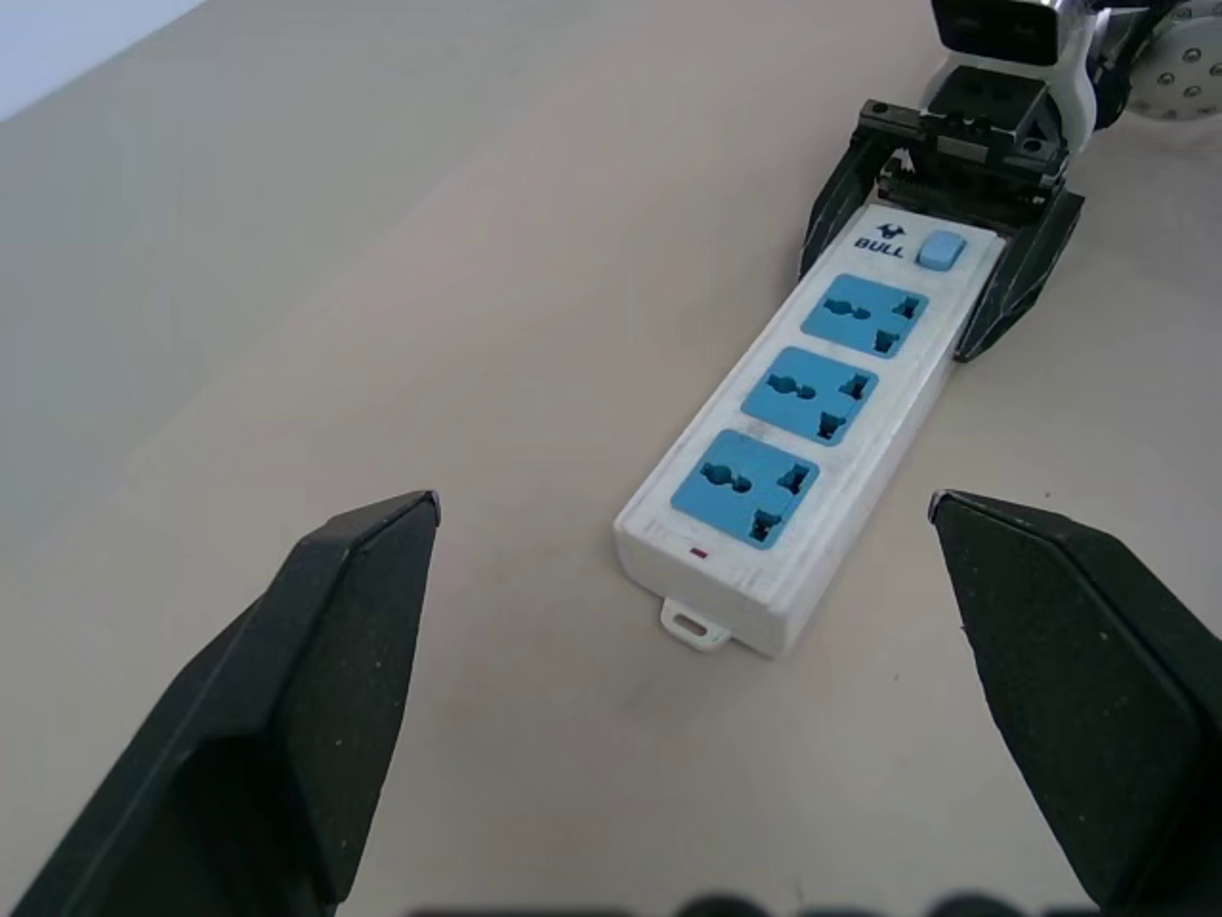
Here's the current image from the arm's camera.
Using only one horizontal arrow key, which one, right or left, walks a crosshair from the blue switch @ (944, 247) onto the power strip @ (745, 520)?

left

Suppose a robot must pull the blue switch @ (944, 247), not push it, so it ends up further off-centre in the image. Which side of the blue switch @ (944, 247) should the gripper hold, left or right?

right

